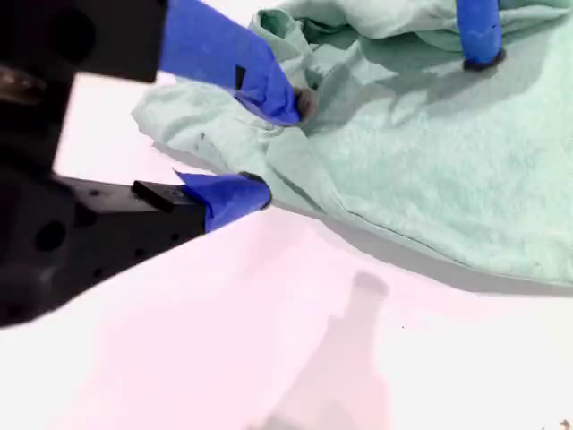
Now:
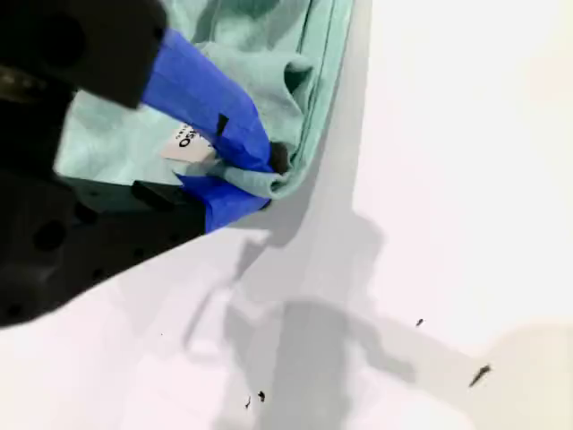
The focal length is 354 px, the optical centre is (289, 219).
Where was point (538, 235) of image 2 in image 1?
out of view
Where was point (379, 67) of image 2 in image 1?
out of view
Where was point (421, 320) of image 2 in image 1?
out of view
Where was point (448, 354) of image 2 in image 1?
out of view
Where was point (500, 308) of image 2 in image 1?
out of view
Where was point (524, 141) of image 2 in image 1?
out of view
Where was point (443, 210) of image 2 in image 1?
out of view
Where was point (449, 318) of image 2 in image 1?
out of view
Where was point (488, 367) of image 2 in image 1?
out of view
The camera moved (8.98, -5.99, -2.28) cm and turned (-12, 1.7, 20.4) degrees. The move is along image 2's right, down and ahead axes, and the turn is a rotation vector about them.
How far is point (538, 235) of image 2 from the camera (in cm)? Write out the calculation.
Match in image 1: out of view, so can't triangulate
Depth ≈ 8.0 cm
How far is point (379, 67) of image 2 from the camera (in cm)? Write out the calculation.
Match in image 1: out of view, so can't triangulate
Depth ≈ 10.2 cm
